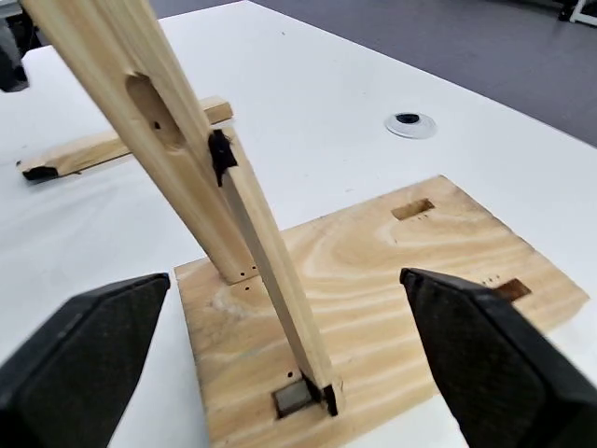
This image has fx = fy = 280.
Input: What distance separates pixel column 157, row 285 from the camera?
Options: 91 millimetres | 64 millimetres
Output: 91 millimetres
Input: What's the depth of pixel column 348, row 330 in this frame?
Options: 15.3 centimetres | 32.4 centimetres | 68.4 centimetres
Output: 15.3 centimetres
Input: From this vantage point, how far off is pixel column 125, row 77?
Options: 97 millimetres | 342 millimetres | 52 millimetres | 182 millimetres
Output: 97 millimetres
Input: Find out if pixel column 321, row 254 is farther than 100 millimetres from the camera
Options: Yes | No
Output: Yes
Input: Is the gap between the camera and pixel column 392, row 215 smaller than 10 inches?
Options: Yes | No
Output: Yes
